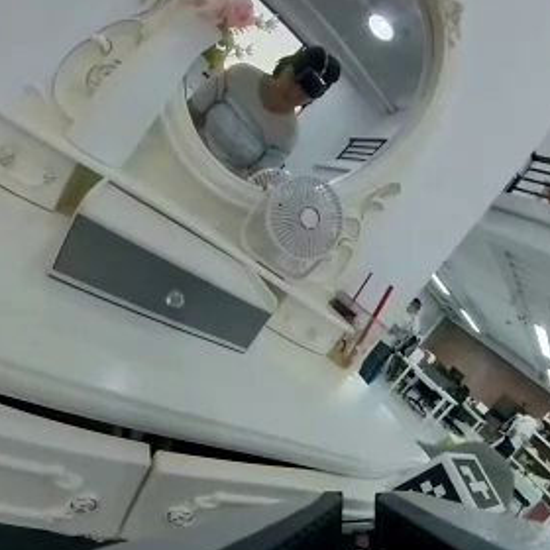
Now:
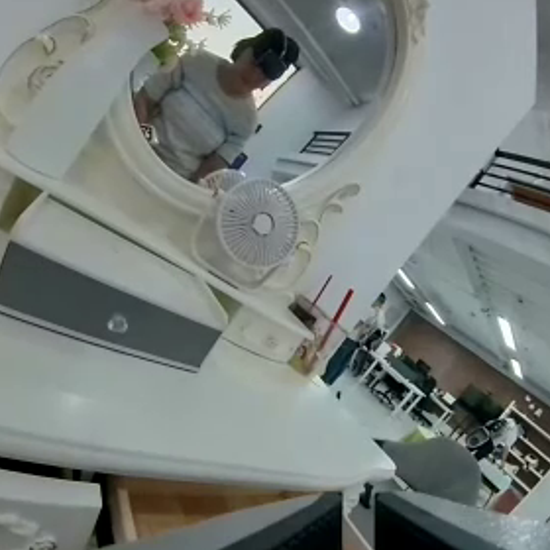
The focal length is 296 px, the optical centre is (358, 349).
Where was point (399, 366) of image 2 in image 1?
[432, 373]
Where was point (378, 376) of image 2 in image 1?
[410, 382]
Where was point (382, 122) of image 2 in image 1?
[421, 124]
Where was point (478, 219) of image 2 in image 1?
[514, 224]
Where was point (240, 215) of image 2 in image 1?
[288, 209]
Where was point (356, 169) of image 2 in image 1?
[396, 170]
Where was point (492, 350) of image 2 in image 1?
[527, 359]
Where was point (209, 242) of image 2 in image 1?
[257, 235]
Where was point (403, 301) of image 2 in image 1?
[438, 308]
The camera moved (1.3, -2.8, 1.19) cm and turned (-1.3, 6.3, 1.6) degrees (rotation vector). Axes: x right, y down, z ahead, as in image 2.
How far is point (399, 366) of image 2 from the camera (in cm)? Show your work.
In image 1: (432, 373)
Lens distortion: small
Without the rotation = (432, 373) rotated by (1.3, -6.3, -1.6) degrees = (399, 364)
Shift in y = 364 - 366 = -2 px, too small to triangulate
Estimated depth: about 532.1 cm
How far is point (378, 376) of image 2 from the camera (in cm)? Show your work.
In image 1: (410, 382)
Lens distortion: small
Without the rotation = (410, 382) rotated by (1.3, -6.3, -1.6) degrees = (378, 374)
Shift in y = 374 - 376 = -2 px, too small to triangulate
Estimated depth: about 539.5 cm
